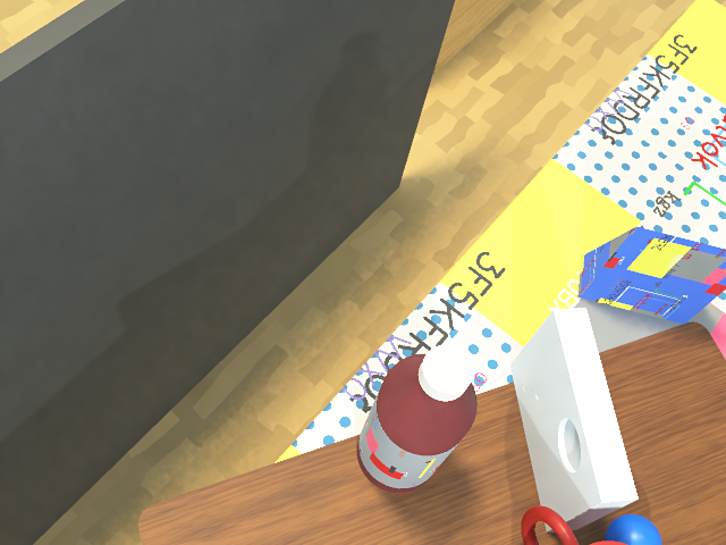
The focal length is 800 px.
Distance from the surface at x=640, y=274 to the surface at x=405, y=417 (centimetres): 27
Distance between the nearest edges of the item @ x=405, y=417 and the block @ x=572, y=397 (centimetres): 7
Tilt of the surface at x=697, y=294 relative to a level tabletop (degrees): 90
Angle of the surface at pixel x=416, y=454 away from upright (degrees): 0
